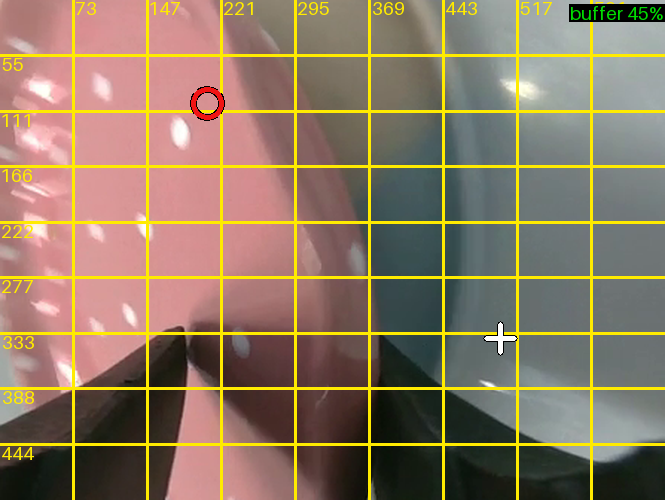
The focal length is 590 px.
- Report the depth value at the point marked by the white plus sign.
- 5.8 inches
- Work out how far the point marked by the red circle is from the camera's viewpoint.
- 4.9 inches
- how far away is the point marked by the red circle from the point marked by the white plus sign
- 3.5 inches
